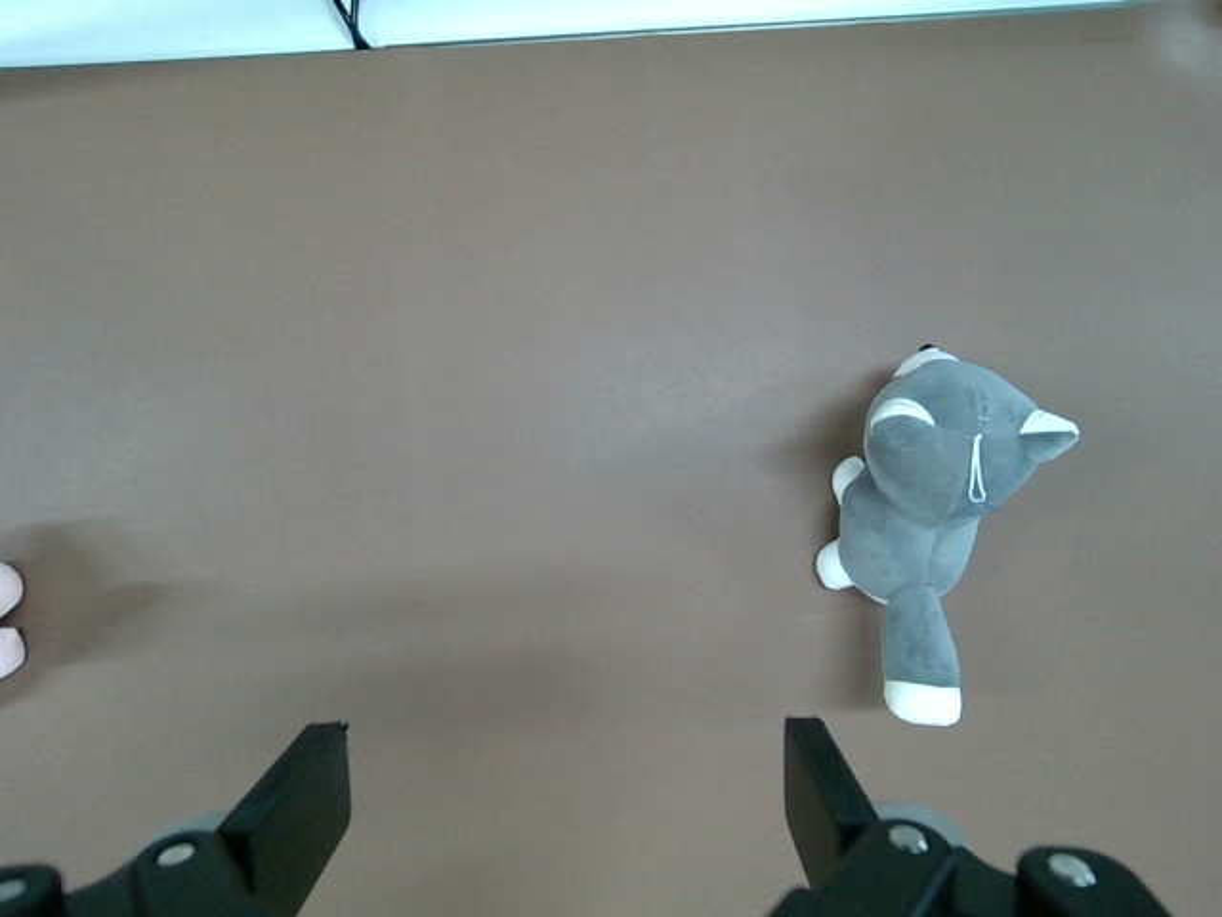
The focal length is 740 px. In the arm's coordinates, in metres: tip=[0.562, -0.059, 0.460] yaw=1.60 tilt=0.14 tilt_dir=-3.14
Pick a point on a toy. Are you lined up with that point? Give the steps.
Toy: pixel (957, 438)
Going straight down, the gripper lands at: (596, 544)
Error right in the image ≈ 0.240 m
Error up in the image ≈ 0.080 m
Image right, in the arm's axes = (cos(yaw), sin(yaw)) = (cos(1.60), sin(1.60)) = (-0.029, 1.000)
Image up, in the arm's axes = (-sin(yaw), cos(yaw)) = (-1.000, -0.029)
Move = error right × image right + error up × image up = 0.240 × (-0.029, 1.000) + 0.080 × (-1.000, -0.029) = (-0.087, 0.238) m
Goal = tip + move = (0.562, -0.059) + (-0.087, 0.238) = (0.475, 0.179) m
Length of the move = √((-0.087)² + 0.238²) = 0.253 m
Lined up (within 0.02 m)? 0.253 ≥ 0.02, so no
